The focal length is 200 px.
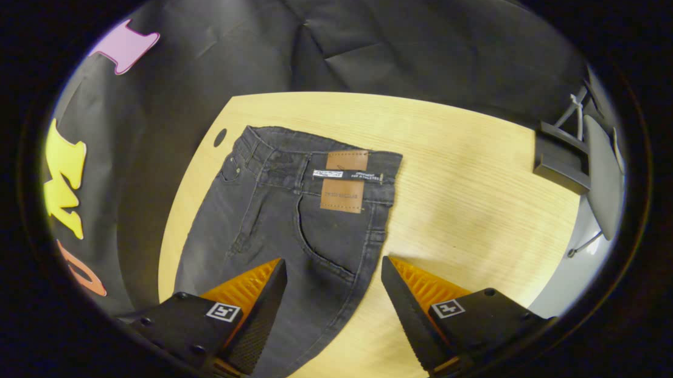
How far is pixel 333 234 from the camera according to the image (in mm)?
185

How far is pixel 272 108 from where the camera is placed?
33.7cm

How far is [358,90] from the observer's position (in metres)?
0.759

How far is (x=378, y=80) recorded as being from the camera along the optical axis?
27.31 inches

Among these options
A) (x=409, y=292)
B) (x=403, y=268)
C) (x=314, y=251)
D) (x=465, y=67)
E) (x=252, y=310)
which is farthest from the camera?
(x=465, y=67)

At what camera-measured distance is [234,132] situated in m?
0.383

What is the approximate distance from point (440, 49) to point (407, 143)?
0.632 metres

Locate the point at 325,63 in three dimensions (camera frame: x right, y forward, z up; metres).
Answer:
(-0.043, 0.642, 0.583)

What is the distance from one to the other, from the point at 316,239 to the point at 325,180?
0.071m

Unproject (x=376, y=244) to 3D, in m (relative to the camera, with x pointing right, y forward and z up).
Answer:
(0.037, 0.167, -0.057)

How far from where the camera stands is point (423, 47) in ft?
1.511

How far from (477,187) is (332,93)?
0.254 metres

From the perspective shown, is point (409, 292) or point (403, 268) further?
point (403, 268)

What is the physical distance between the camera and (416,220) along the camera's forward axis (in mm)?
162

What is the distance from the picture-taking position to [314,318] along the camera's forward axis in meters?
0.160

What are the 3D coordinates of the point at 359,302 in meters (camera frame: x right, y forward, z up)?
(0.023, 0.153, -0.122)

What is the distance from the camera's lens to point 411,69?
0.592 m

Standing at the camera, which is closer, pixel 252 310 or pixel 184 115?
pixel 252 310

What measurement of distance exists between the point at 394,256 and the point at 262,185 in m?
0.192

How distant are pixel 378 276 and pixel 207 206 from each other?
0.341m

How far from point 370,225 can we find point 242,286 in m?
0.122

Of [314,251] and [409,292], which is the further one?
[314,251]

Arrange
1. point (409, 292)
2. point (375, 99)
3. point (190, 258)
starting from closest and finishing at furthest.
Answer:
point (409, 292) < point (375, 99) < point (190, 258)
